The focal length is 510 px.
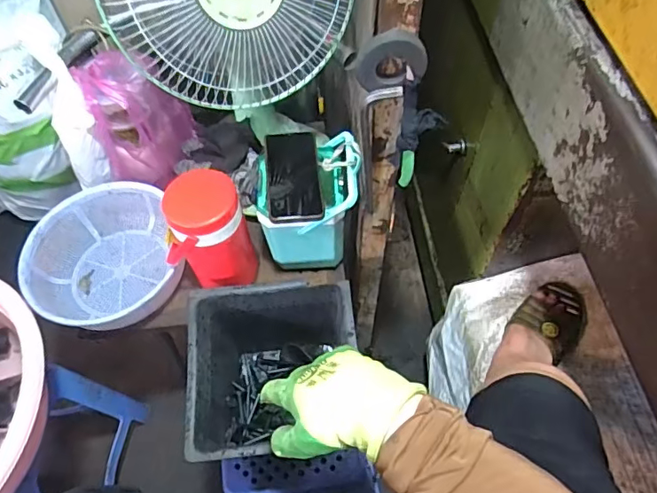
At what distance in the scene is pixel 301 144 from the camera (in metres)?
0.924

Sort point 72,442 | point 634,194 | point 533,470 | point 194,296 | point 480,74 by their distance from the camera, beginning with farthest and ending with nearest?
point 72,442, point 480,74, point 194,296, point 634,194, point 533,470

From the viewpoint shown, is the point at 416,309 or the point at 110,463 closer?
the point at 110,463

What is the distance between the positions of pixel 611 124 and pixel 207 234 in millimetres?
496

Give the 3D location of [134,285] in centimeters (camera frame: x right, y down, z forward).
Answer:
(-33.3, 6.6, 86.0)

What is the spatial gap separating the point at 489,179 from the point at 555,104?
248 mm

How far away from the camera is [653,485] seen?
70.9cm

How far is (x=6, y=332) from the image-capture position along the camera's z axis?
0.760 metres

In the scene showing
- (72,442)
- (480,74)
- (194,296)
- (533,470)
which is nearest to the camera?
(533,470)

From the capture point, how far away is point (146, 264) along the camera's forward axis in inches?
34.76

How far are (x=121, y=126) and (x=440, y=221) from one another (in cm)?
68.6

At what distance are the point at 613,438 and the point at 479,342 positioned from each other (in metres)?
0.233

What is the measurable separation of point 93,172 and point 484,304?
0.752 meters

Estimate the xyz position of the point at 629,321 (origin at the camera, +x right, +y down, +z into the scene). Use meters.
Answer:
(0.281, 0.070, 0.490)

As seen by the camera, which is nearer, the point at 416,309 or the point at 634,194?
the point at 634,194

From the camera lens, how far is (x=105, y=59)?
0.828 metres

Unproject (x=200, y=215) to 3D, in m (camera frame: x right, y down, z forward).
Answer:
(-0.177, -0.042, 0.699)

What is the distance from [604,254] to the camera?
530 millimetres

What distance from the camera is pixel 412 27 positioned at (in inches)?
19.73

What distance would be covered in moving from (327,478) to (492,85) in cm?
68.1

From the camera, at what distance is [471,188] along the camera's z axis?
936 millimetres

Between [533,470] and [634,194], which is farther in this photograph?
[634,194]

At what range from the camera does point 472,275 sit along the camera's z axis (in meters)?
0.981
